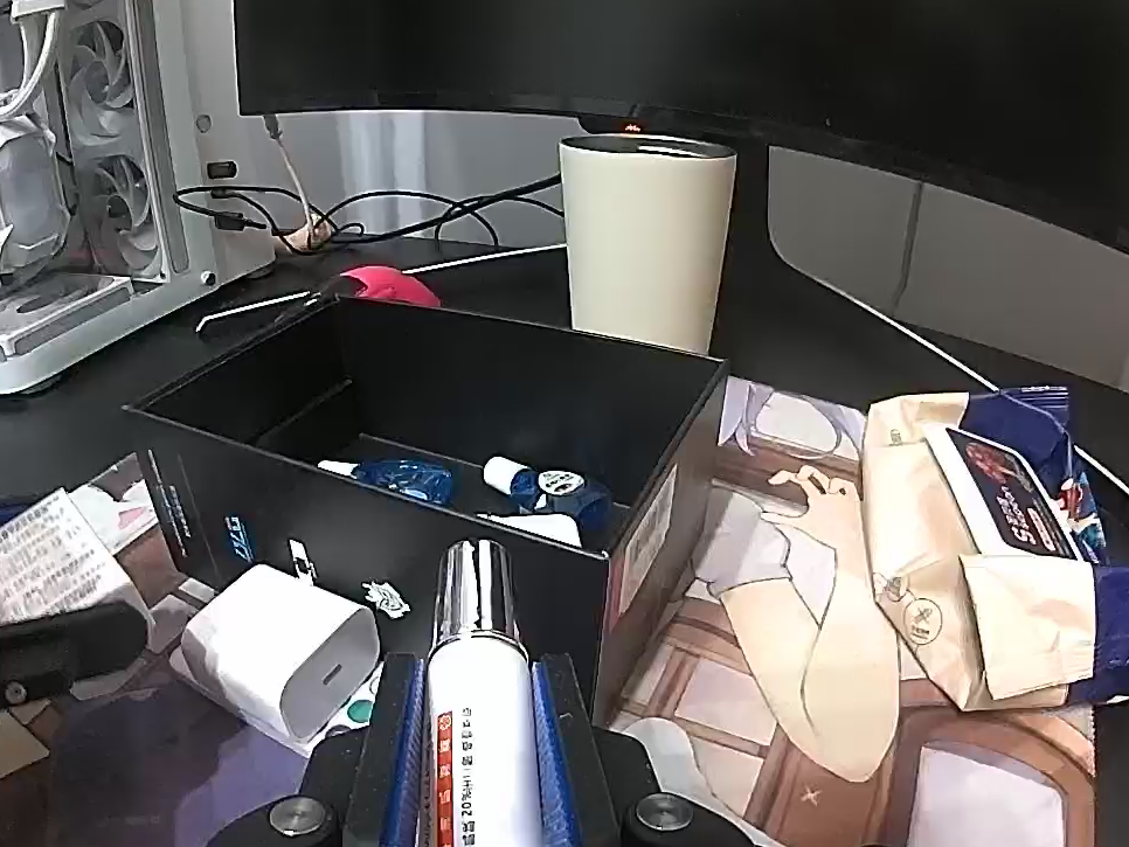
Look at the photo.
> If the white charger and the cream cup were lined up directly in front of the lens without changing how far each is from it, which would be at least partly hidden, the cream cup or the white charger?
The cream cup.
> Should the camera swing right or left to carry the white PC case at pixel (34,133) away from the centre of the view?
Right.
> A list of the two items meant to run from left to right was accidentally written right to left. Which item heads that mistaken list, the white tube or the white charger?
The white tube.
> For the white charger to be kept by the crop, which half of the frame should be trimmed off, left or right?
Right.
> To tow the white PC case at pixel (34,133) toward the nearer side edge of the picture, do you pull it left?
Yes.
